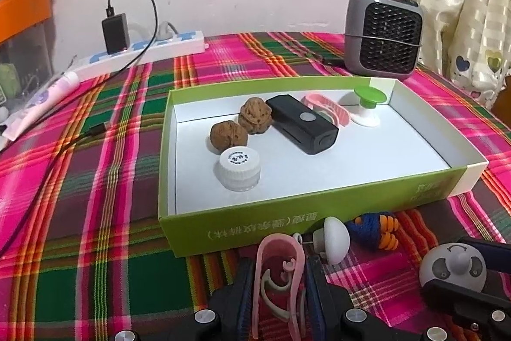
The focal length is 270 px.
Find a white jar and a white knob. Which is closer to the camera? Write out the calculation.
White jar: pixel (239, 169), depth ≈ 16.2 cm
White knob: pixel (335, 238), depth ≈ 13.1 cm
Depths: 13.1 < 16.2
Closer: white knob
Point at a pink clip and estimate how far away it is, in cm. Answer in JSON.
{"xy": [281, 249], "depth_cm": 12.3}
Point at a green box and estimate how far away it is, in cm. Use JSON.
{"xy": [236, 225], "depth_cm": 12.9}
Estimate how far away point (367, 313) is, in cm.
7.7
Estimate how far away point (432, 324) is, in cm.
11.9
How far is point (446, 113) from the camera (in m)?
0.297
